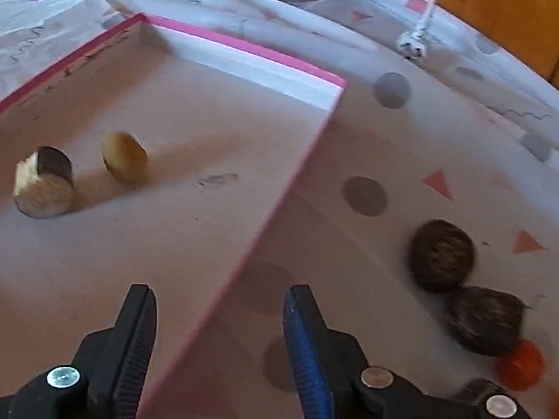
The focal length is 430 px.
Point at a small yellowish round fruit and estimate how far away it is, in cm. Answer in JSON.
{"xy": [125, 157], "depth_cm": 24.9}
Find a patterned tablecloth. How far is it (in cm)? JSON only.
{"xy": [438, 127], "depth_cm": 31.1}
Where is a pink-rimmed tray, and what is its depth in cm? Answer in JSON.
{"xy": [242, 47], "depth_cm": 32.3}
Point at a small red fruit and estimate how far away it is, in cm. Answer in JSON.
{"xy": [523, 364], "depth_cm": 17.1}
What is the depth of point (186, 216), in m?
0.240
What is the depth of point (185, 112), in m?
0.300
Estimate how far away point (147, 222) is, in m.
0.235
